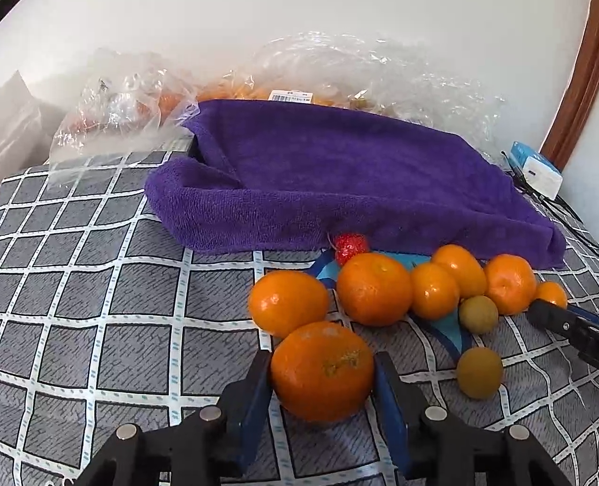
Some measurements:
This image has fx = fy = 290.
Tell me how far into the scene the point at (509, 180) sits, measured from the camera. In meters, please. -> around 0.264 m
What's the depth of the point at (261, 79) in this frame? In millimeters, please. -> around 361 mm
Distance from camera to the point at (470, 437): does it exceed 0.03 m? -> yes
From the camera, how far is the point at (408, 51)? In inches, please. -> around 15.3 in
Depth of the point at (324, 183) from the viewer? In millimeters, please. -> around 233 mm
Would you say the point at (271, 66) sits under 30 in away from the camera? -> yes
